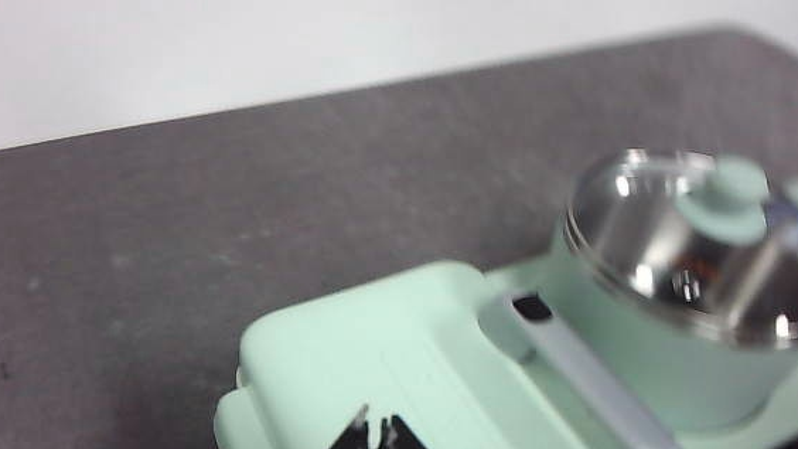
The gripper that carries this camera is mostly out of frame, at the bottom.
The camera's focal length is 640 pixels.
- Side offset from my fingertips to the lid?
A) 19.3 cm to the left
B) 19.3 cm to the right
- B
- How far into the scene is the lid, counting from the camera?
A) 106.6 cm
B) 37.0 cm
C) 62.8 cm
- B
